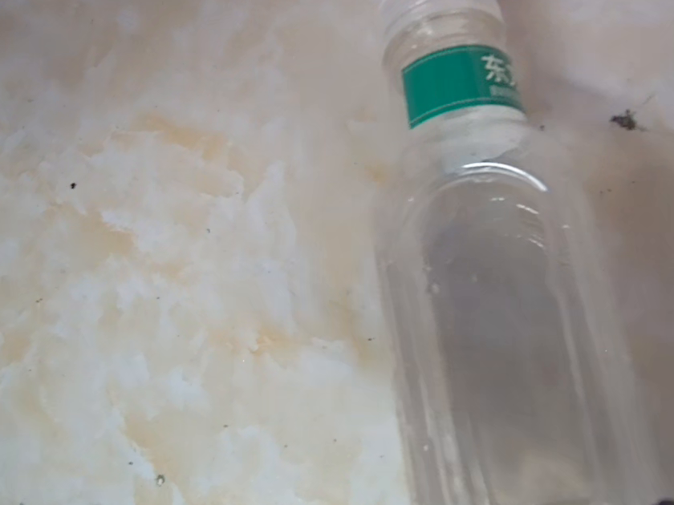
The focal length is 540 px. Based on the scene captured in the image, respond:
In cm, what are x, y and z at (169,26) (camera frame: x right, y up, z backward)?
(-7.7, 10.0, -25.5)

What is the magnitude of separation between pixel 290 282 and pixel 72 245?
0.358 feet

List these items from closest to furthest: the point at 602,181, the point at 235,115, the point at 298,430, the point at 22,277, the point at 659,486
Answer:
the point at 659,486
the point at 602,181
the point at 298,430
the point at 235,115
the point at 22,277

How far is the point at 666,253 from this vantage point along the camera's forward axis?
16.2 cm

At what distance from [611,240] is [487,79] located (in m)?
0.066

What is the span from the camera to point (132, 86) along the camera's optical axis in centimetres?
25.7

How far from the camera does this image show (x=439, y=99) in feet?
0.492

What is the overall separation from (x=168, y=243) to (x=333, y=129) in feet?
0.272

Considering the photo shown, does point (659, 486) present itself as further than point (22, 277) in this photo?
No

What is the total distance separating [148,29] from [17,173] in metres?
0.091

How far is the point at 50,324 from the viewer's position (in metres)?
0.247

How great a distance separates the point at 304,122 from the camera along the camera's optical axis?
0.219 m

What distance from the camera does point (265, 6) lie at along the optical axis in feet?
0.781

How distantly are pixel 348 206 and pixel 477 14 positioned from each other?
3.11 inches

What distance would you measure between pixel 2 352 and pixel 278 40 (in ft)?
0.582

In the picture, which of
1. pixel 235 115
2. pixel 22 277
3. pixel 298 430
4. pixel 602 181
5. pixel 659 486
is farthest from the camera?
pixel 22 277

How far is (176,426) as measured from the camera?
0.706 ft

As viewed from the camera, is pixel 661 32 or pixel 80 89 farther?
pixel 80 89

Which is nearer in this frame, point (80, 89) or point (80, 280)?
point (80, 280)

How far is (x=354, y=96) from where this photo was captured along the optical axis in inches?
8.39

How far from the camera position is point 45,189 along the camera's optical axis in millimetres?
264

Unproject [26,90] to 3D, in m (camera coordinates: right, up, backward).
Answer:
(-0.154, 0.077, -0.282)

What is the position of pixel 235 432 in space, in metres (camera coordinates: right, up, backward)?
(-0.036, -0.061, -0.206)
